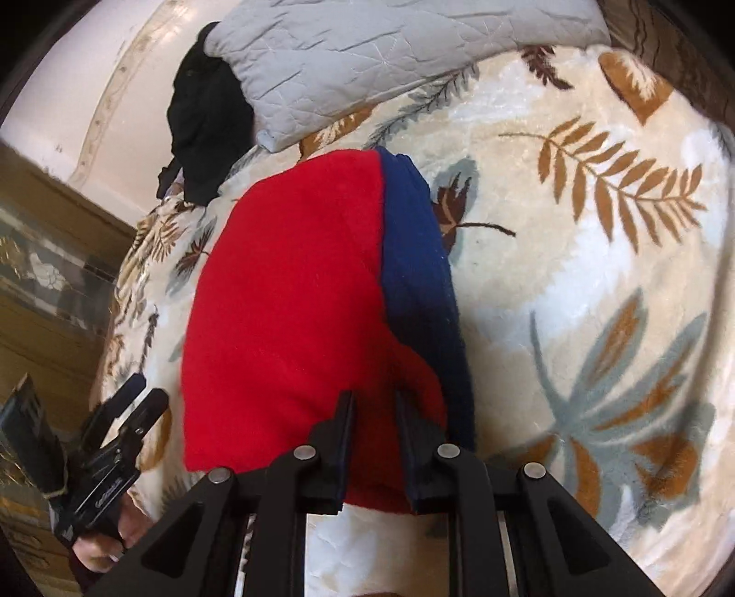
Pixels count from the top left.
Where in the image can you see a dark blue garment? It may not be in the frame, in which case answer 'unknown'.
(418,256)
